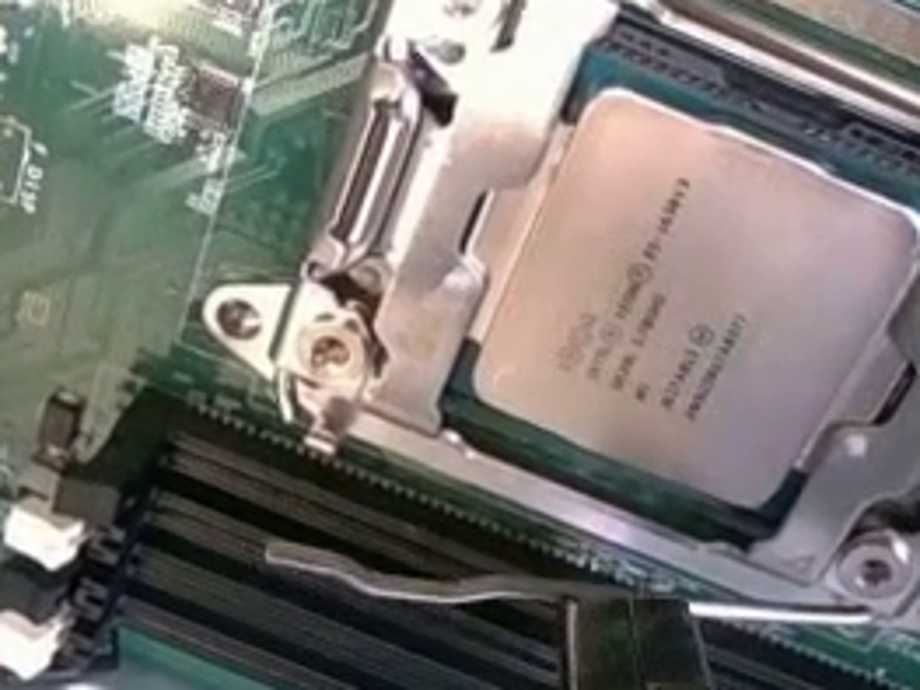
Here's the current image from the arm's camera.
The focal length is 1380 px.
Q: For a two-finger grasp, how wide is the cpu? Tell me briefly.
A: Side to side, the width of the cpu is about 3.9 cm.
Q: I want to know how far the cpu is from the camera. Tell me briefly.
A: The cpu is at a depth of 14.8 cm.
